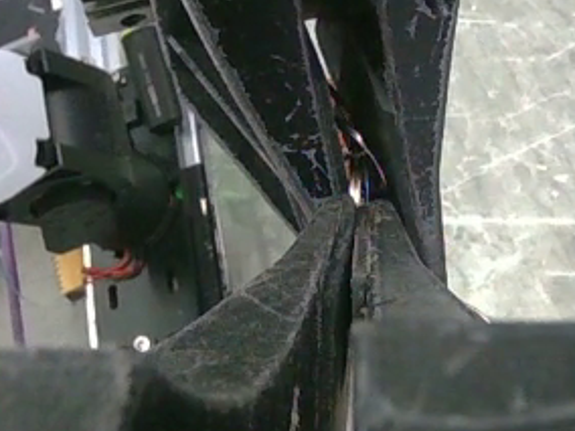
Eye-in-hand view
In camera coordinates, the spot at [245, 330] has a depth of 9 centimetres.
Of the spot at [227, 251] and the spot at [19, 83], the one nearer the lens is the spot at [19, 83].
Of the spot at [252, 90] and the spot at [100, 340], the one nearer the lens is the spot at [252, 90].
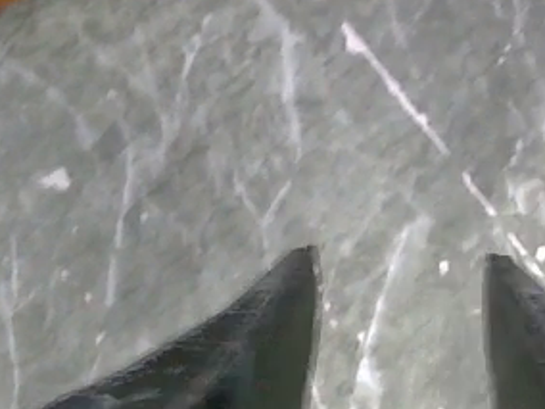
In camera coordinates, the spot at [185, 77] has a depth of 42 centimetres.
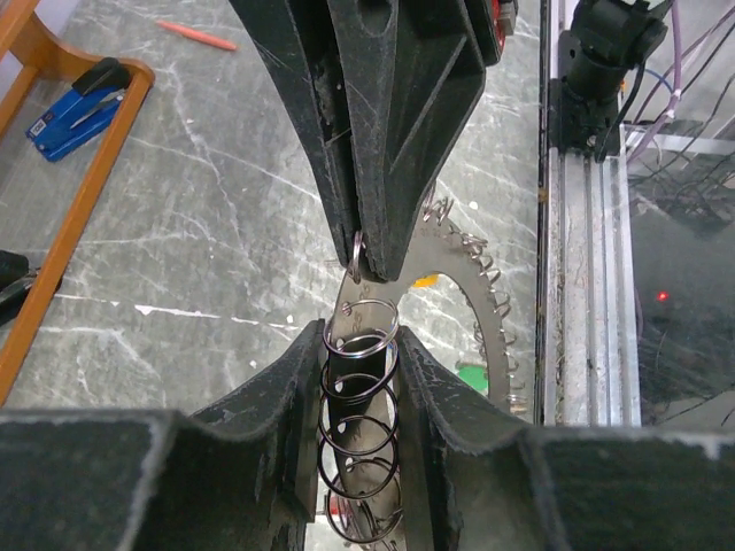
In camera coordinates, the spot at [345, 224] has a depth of 15 centimetres.
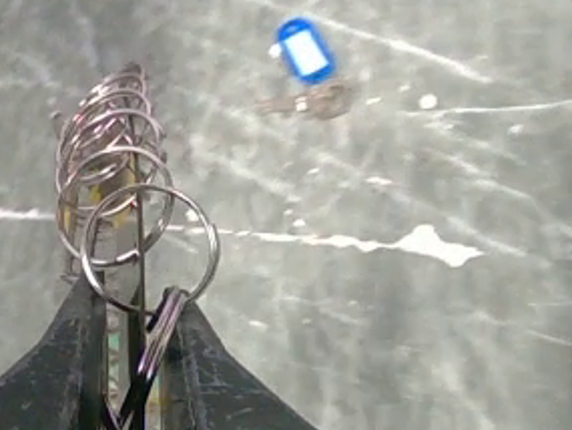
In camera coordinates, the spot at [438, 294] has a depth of 41 centimetres.
